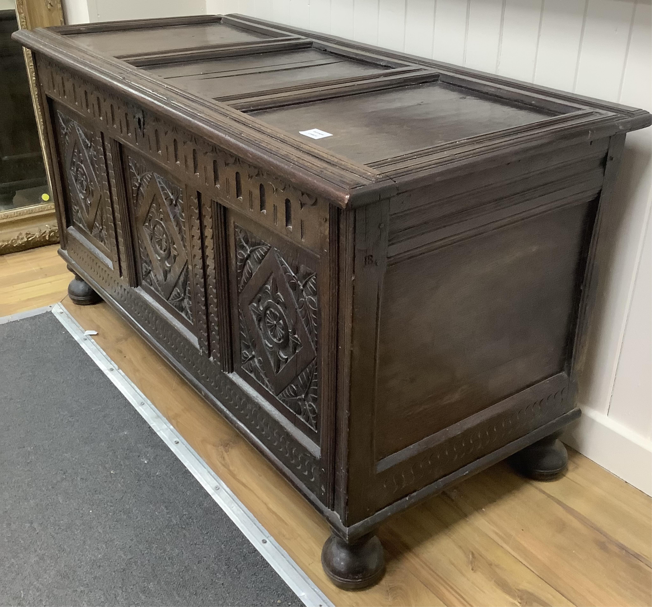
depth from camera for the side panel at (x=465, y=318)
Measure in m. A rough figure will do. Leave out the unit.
1.67
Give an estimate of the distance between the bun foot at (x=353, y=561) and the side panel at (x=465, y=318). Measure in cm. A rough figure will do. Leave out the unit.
43
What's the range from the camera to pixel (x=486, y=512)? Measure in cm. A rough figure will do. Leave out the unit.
189
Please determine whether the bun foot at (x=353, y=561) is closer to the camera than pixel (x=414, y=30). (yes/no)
yes
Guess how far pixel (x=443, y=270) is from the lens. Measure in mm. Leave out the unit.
1597
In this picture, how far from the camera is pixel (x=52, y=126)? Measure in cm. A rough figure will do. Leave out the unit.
236
